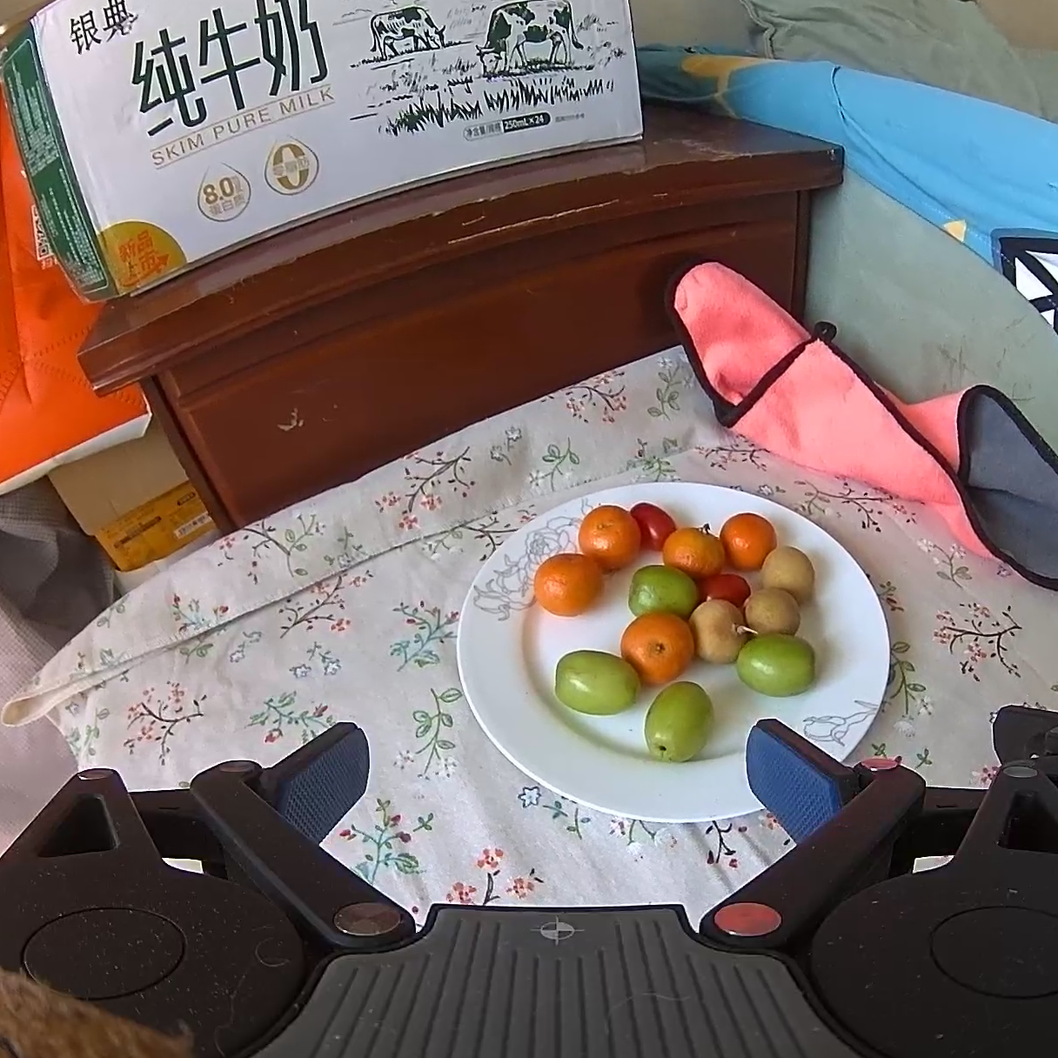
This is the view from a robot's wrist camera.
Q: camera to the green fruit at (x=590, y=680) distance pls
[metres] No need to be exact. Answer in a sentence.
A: The camera is separated from the green fruit at (x=590, y=680) by 0.27 metres.
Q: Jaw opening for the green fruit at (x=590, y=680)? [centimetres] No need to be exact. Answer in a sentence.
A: The real-world width of the green fruit at (x=590, y=680) is close to 4 centimetres.
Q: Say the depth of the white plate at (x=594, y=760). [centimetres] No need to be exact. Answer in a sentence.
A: The camera is separated from the white plate at (x=594, y=760) by 26 centimetres.
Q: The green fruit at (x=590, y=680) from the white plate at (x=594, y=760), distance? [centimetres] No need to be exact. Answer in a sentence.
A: A string stretched from the green fruit at (x=590, y=680) to the white plate at (x=594, y=760) would measure 3 centimetres.
